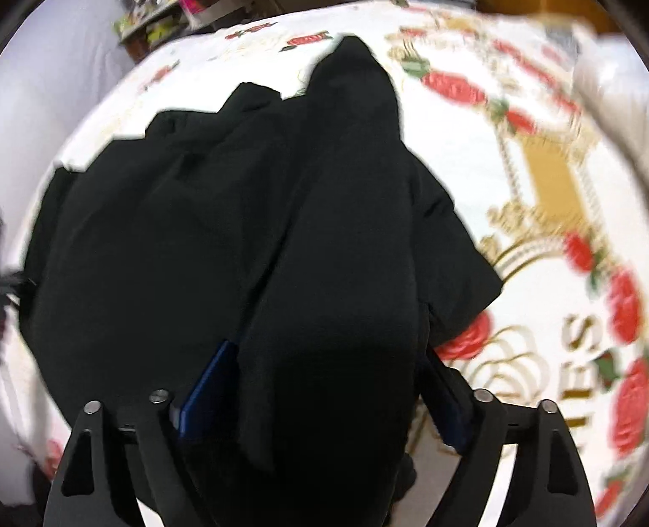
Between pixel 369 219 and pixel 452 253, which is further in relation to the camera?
pixel 452 253

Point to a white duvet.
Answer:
[616, 76]

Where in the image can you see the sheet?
(544,227)

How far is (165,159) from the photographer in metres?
0.15

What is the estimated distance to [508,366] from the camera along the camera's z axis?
0.14 meters

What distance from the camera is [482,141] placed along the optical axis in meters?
0.22

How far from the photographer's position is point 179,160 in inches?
5.78

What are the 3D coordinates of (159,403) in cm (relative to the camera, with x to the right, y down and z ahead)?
(-5.1, 4.3, 5.9)

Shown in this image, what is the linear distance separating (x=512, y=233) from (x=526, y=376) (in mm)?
119

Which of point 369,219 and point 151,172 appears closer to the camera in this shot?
point 369,219

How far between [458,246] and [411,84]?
26.5 cm

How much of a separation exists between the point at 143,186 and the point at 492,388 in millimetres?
285

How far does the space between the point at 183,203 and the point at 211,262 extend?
0.04 m

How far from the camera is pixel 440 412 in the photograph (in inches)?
2.82

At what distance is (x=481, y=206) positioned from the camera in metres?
0.19

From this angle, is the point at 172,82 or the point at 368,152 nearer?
the point at 368,152

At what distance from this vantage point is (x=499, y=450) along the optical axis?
4.0cm

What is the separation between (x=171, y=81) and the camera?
1.521 ft

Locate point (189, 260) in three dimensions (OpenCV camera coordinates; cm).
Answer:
(-7.5, -0.2, 13.0)
